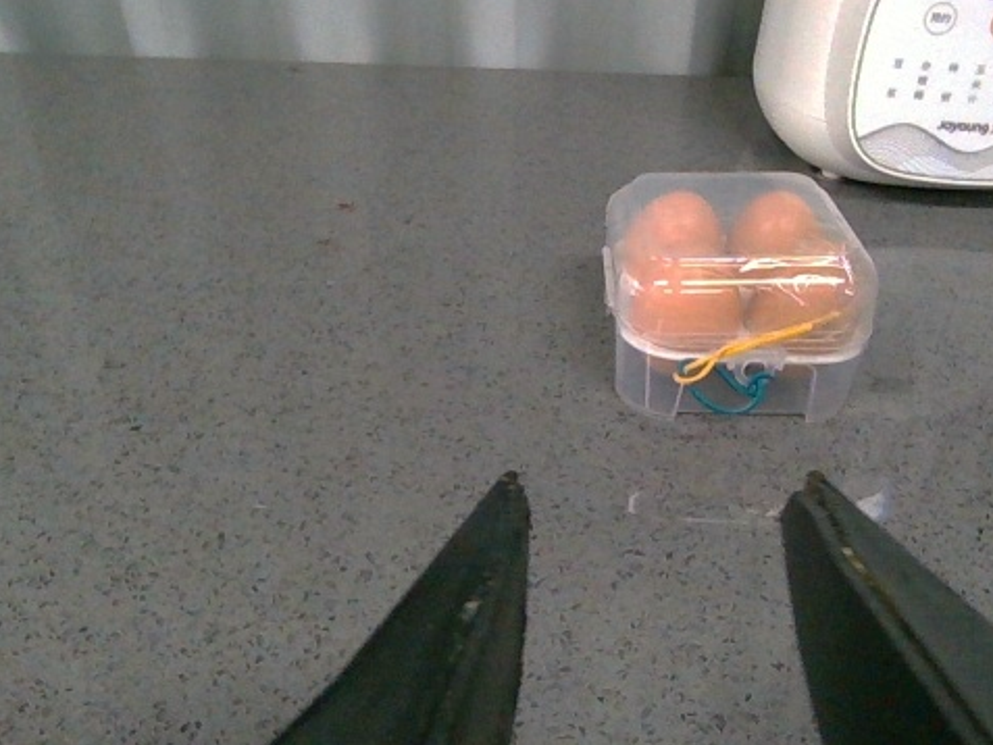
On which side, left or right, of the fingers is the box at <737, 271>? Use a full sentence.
With respect to the fingers, the box at <737, 271> is located on the right.
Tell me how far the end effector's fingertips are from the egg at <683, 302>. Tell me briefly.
The egg at <683, 302> sits 205 mm from the gripper's fingertips.
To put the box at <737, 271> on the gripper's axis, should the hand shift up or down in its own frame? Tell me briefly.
Move down.
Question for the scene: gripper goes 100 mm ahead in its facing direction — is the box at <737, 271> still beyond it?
yes
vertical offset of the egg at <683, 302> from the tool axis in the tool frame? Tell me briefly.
It's 74 mm down.
